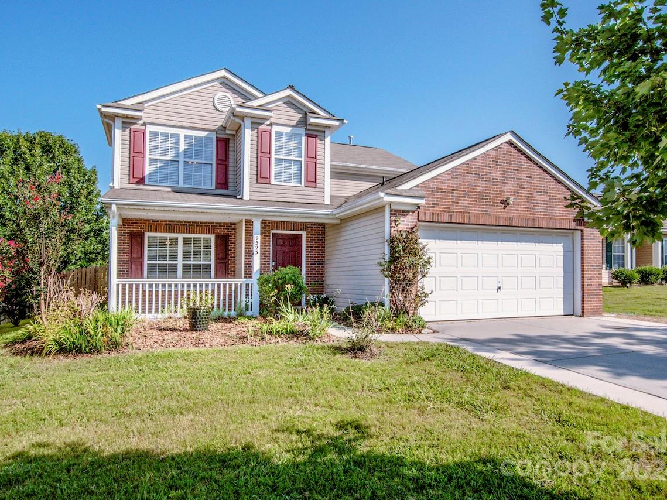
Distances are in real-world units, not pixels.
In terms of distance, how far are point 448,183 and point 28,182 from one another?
10.0m

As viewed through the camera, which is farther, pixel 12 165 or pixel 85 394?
pixel 12 165

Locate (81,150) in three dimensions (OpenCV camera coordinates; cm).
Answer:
(-1368, -540, 2220)

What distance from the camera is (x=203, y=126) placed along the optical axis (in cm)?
1360

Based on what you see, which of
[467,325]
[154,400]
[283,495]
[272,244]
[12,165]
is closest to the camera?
[283,495]

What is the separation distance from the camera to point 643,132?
7.71ft

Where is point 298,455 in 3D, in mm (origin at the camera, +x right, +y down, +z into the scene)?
(-298, 1773, 3527)

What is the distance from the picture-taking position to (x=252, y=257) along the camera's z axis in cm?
1231

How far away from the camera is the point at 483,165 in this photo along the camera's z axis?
11.0 meters

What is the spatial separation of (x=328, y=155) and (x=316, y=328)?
288 inches

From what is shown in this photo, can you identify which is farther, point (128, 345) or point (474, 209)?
point (474, 209)

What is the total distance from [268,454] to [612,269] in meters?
23.9

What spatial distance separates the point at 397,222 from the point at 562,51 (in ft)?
24.0

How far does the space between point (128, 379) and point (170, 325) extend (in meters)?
4.26

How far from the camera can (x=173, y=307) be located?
10890 mm

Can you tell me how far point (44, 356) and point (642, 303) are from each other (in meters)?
17.7

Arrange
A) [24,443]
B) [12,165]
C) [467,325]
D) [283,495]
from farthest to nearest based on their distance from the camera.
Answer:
[12,165]
[467,325]
[24,443]
[283,495]

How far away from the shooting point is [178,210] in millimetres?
11108

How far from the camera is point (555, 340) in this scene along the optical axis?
827 centimetres

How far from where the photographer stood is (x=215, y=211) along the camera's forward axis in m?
11.3

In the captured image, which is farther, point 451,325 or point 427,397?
point 451,325

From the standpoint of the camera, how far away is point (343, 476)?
3198mm

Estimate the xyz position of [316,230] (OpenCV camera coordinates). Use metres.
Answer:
(-0.58, -0.65, 13.91)
